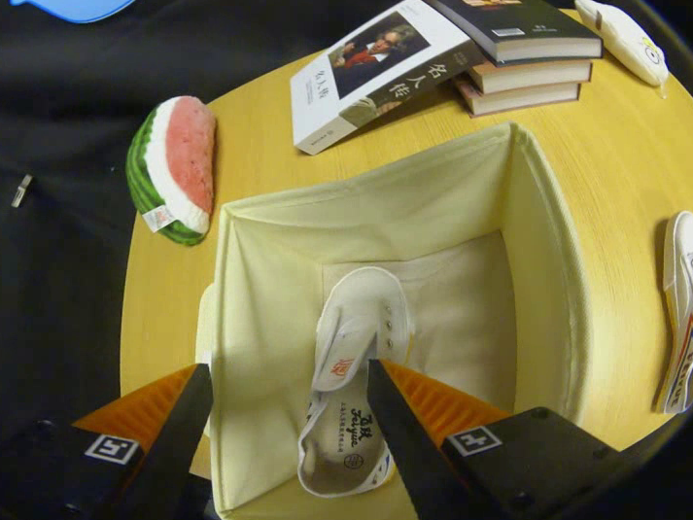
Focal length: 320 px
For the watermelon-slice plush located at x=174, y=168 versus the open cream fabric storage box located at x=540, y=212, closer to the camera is the open cream fabric storage box.
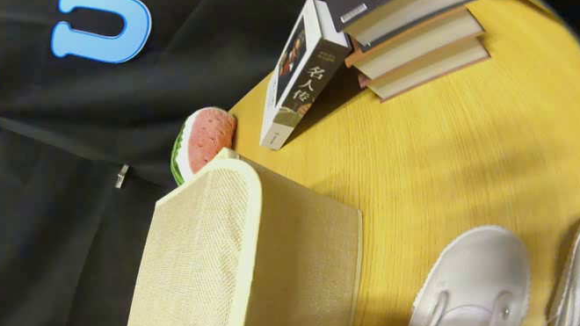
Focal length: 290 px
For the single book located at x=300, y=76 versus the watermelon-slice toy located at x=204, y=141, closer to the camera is the single book.
